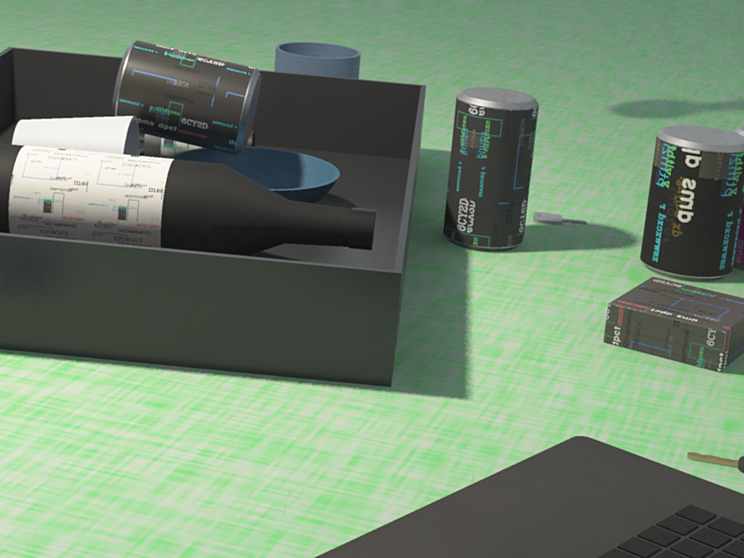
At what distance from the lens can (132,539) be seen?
2.746ft

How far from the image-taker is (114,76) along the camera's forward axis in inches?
63.75

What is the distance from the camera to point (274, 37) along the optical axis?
222.1 cm

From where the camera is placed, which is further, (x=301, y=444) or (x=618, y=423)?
(x=618, y=423)

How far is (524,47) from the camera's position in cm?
230.5

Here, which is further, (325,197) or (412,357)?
(325,197)

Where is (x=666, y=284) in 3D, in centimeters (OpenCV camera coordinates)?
(21.1, 0.4, 121.7)

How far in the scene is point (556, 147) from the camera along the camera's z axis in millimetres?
1742

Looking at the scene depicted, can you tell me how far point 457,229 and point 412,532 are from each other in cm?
54.8

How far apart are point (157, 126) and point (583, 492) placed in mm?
610

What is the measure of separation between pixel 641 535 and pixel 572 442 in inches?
4.67

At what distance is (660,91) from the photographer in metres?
2.08

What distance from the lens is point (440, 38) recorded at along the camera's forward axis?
7.619 feet

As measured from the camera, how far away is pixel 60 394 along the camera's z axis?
1.01 m

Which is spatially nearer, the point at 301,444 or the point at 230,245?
the point at 301,444

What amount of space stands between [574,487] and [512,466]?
3.9cm

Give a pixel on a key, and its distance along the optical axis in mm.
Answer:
[554,219], 1462 mm

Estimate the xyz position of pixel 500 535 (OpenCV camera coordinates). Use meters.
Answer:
(0.064, 0.128, 0.847)
